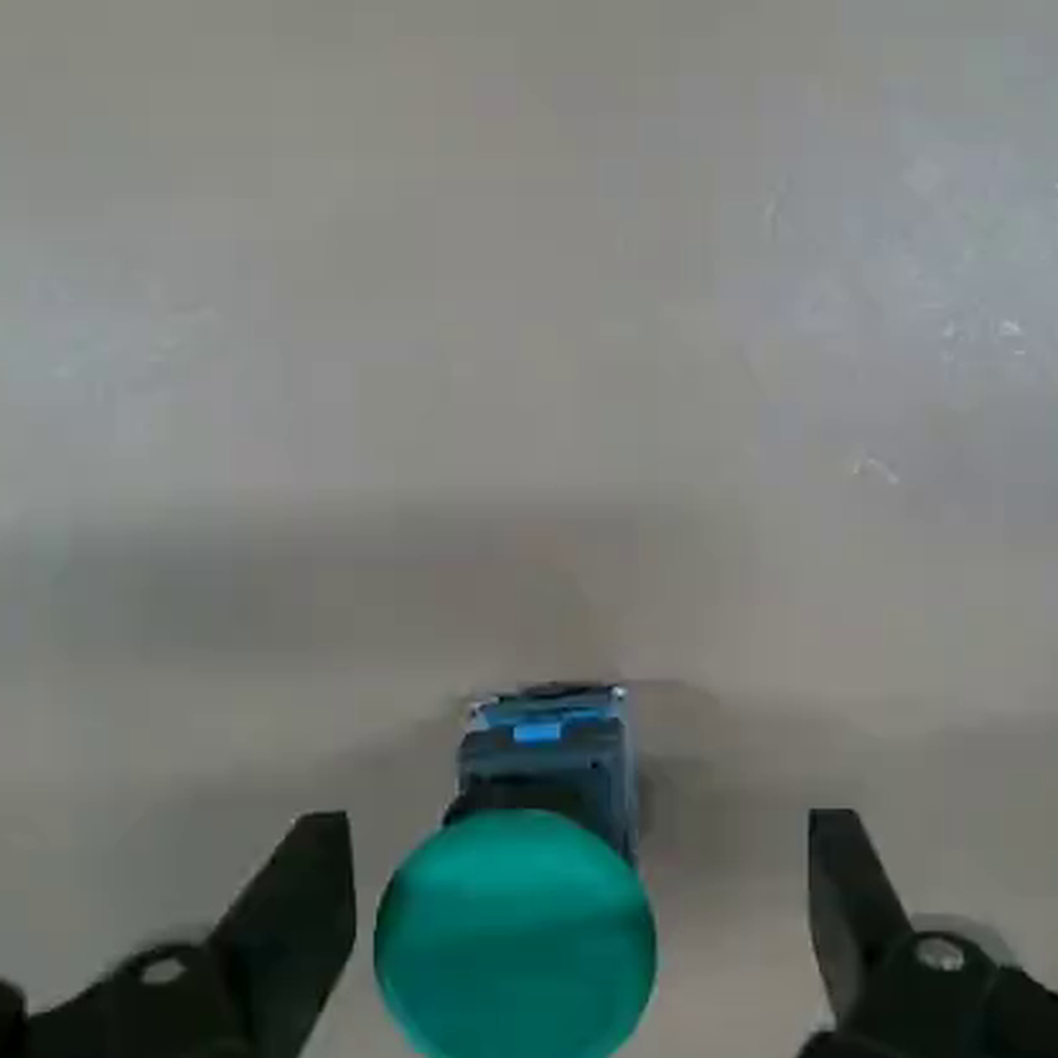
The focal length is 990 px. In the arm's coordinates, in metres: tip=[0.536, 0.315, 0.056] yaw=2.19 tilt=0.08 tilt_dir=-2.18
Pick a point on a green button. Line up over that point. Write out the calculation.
Green button: pixel (517, 927)
Where the gripper would land: (587, 832)
Offset right in the image: about -0.007 m
Offset up in the image: about -0.003 m
Image right, in the arm's axes = (cos(yaw), sin(yaw)) = (cos(2.19), sin(2.19)) = (-0.580, 0.814)
Image up, in the arm's axes = (-sin(yaw), cos(yaw)) = (-0.814, -0.580)
Move = offset right * image right + offset up * image up = -0.007 * (-0.580, 0.814) + (-0.003) * (-0.814, -0.580) = (0.007, -0.004) m
Target = tip + move = (0.536, 0.315) + (0.007, -0.004) = (0.543, 0.311) m
Length of the move = sqrt(0.007^2 + (-0.004)^2) = 0.008 m
Lined up before the move (within 0.02 m)? 0.008 < 0.02, so yes
